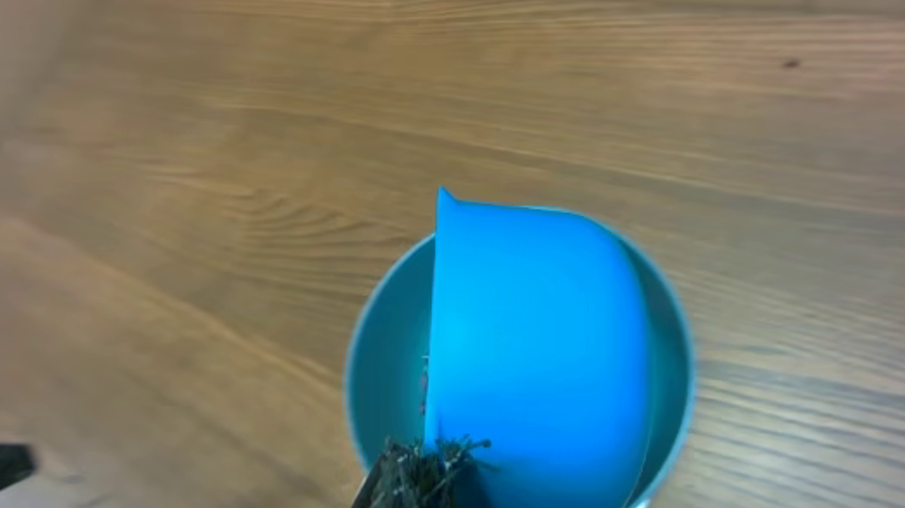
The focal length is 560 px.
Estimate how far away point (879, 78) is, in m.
0.361
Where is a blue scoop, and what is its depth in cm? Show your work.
Location: (539, 381)
Edges: (428, 363), (647, 374)
Size in the image = sqrt((647 - 428)^2 + (374 - 363)^2) = 219 px
Actual size: about 4.4 cm
Distance = focal length * actual size / size in the image = 560 * 4.4 / 219 = 11.3 cm
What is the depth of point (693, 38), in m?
0.423
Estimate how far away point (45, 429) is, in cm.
49.1
